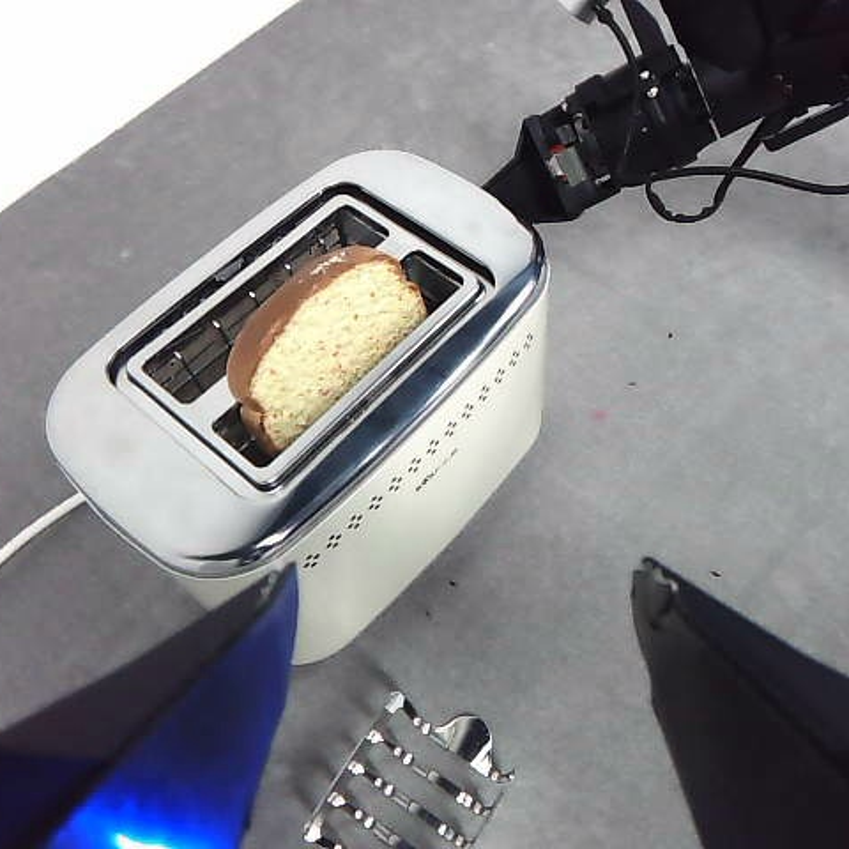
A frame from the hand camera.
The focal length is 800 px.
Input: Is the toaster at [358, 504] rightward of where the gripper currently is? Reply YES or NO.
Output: NO
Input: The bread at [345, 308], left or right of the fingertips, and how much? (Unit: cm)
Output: Estimate: 5.7 cm to the left.
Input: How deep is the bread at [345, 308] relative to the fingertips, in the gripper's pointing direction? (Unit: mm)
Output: It's 253 mm.
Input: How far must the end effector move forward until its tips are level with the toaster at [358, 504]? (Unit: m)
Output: Close to 0.224 m.
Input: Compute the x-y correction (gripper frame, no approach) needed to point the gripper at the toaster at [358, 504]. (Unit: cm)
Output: Move 5.2 cm to the left and 9.5 cm down.
